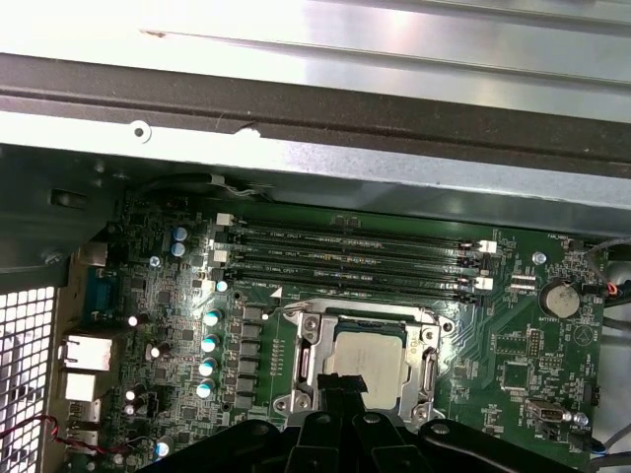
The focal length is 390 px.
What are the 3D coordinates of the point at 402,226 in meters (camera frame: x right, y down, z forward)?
(0.052, -0.009, 0.231)

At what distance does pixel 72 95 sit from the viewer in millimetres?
81

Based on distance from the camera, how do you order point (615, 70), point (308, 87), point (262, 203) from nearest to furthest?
1. point (308, 87)
2. point (262, 203)
3. point (615, 70)

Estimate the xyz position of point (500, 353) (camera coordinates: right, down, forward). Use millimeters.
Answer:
(112, 68, 234)

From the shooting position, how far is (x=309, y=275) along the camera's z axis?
230mm

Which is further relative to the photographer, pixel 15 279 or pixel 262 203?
pixel 262 203

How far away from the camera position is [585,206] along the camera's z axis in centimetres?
8.7

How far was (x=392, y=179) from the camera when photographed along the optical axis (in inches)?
3.28

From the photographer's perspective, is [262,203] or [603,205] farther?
[262,203]

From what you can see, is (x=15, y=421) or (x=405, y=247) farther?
(x=405, y=247)

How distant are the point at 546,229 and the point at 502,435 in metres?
0.127

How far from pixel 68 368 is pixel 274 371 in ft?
0.358

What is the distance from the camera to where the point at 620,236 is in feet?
0.686

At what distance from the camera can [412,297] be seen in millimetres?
231

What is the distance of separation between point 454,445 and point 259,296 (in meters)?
0.147

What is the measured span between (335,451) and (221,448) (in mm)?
30

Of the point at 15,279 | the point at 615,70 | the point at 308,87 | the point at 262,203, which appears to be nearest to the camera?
the point at 308,87

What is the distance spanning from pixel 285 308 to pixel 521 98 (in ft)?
0.682

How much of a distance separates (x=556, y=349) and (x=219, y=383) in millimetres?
204

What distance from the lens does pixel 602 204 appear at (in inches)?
3.34

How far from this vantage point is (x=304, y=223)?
0.757ft

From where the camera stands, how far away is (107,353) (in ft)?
0.655

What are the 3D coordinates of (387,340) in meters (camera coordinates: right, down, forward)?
(0.042, 0.057, 0.224)
